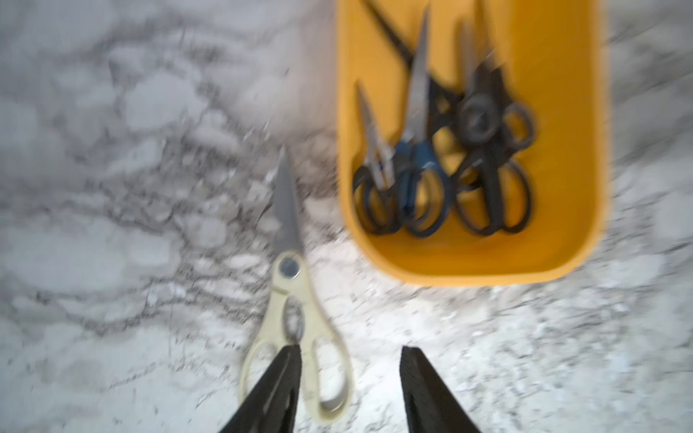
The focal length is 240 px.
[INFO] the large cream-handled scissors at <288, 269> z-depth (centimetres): 18.3
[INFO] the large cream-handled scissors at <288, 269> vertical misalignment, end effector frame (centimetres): down by 2.6
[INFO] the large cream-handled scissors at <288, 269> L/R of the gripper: left
